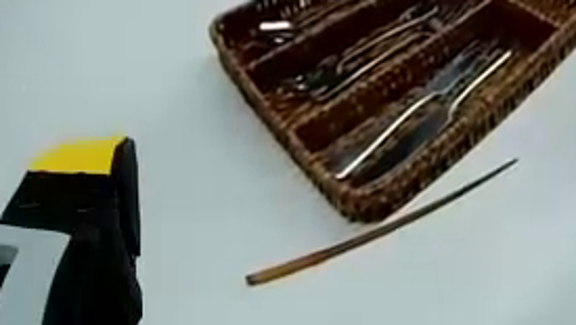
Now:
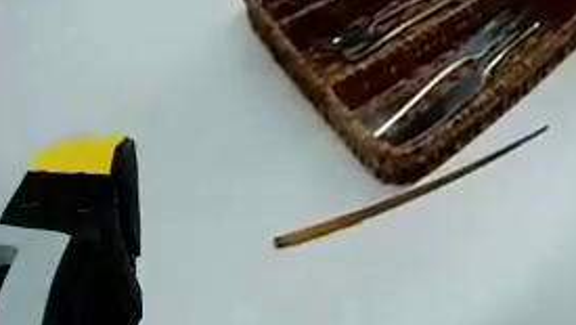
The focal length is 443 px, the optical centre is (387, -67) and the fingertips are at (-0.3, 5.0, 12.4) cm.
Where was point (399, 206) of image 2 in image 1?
[366, 244]
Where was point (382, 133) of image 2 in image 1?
[347, 173]
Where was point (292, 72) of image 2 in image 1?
[261, 114]
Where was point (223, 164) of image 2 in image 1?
[197, 205]
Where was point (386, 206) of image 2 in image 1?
[353, 244]
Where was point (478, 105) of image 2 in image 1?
[440, 144]
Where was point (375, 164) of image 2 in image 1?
[339, 205]
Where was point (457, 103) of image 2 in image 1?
[423, 141]
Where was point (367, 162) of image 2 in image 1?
[333, 202]
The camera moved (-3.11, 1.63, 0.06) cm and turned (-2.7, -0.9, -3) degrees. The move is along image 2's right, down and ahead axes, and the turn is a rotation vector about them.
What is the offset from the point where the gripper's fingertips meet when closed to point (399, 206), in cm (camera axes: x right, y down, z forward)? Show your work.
Same point in image 1: (366, 244)
Lens distortion: too large to triangulate
Depth by eye ≈ 27.5 cm
Right of the camera ≈ 0.9 cm
Down from the camera ≈ 19.6 cm
From the fingertips = (right, down, depth) - fingertips = (0.9, 19.6, 27.5) - (-0.3, 5.0, 12.4) = (1.2, 14.6, 15.1) cm
Between the fingers? no
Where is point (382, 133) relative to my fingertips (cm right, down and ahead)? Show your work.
Same point in image 1: (347, 173)
Lens distortion: too large to triangulate
Depth by eye ≈ 32.4 cm
Right of the camera ≈ -0.4 cm
Down from the camera ≈ 15.7 cm
From the fingertips = (right, down, depth) - fingertips = (-0.4, 15.7, 32.4) - (-0.3, 5.0, 12.4) = (-0.1, 10.7, 20.0) cm
Between the fingers? no
